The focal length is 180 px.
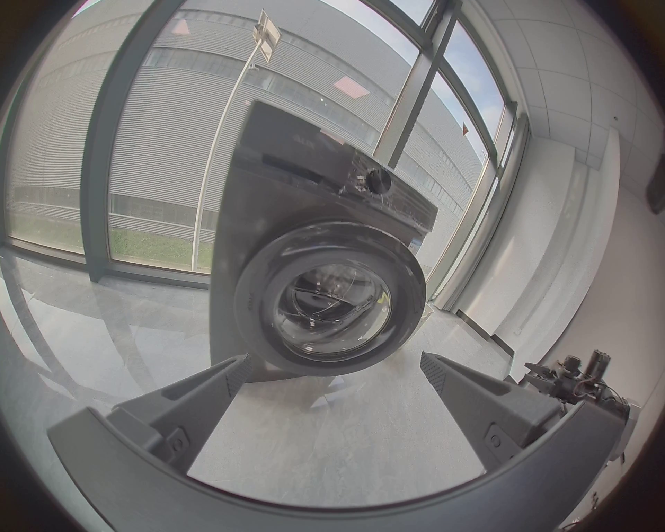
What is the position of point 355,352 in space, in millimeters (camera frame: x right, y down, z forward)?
(69, 256, 492)

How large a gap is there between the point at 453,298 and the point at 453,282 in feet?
0.789

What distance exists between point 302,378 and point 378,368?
451mm

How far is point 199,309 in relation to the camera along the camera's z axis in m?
0.775

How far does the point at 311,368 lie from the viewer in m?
0.474

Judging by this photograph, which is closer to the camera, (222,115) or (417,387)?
(222,115)

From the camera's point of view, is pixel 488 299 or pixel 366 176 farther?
pixel 488 299

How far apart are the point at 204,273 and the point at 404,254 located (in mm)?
1072

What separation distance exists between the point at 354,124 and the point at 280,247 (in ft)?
3.136

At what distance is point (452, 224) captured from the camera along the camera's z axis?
1.727 meters

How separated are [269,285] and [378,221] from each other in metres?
0.299

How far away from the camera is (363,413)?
64.0 centimetres

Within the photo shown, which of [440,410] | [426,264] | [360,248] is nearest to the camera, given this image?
[360,248]

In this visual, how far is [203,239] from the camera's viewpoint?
2.768ft

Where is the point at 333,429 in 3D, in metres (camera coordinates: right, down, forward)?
(0.004, 0.629, 0.535)

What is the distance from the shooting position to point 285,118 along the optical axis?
0.246 metres

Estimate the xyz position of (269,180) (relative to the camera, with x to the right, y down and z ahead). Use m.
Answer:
(-0.109, -0.149, 0.289)

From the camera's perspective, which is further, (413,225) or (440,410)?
(440,410)

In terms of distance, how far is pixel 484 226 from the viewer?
1.712m

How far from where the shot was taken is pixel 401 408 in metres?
0.707

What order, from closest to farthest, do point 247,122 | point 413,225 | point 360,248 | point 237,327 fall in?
point 247,122
point 360,248
point 237,327
point 413,225

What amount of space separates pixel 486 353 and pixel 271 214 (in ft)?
8.120

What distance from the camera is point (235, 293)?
1.228ft
